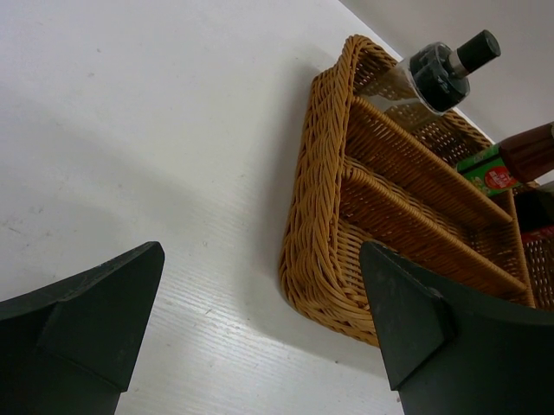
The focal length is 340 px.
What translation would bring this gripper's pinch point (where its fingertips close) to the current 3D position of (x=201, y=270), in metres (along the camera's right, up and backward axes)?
(-0.042, -0.023, -0.079)

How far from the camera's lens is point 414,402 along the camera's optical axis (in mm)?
94

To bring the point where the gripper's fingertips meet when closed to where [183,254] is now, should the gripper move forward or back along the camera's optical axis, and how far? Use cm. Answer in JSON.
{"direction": "forward", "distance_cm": 7.6}

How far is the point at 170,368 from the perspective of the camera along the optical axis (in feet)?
0.643

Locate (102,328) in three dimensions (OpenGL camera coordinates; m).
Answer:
(-0.050, -0.035, -0.099)

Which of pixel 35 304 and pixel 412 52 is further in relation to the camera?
pixel 412 52

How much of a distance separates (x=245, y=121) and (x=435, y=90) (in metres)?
0.166

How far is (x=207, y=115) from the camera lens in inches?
11.04

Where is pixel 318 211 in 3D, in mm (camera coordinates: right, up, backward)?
(31, 1, -224)

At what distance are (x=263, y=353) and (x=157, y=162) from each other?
15.3 cm

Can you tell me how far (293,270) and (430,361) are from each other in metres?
0.162

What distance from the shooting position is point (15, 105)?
20.4cm

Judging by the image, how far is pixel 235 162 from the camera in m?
0.278

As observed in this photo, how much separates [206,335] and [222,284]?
34mm

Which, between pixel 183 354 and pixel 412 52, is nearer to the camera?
pixel 183 354

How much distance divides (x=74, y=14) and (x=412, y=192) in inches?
14.02

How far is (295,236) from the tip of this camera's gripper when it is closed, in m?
0.108

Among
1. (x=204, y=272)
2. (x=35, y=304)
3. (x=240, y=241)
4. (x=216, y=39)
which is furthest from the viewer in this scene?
(x=216, y=39)

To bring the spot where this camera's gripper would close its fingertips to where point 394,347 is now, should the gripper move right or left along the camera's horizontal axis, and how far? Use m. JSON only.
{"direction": "right", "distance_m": 0.045}

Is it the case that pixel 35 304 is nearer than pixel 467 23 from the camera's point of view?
Yes

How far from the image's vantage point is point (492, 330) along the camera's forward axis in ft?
0.196

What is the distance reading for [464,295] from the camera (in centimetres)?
8.4

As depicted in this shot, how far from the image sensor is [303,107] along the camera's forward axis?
0.352m

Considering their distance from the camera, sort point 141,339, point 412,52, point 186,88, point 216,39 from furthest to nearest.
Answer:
point 412,52, point 216,39, point 186,88, point 141,339

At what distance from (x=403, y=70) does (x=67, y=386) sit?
1.076 feet

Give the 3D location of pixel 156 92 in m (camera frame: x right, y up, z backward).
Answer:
(-0.089, 0.094, -0.262)

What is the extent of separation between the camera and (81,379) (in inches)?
3.49
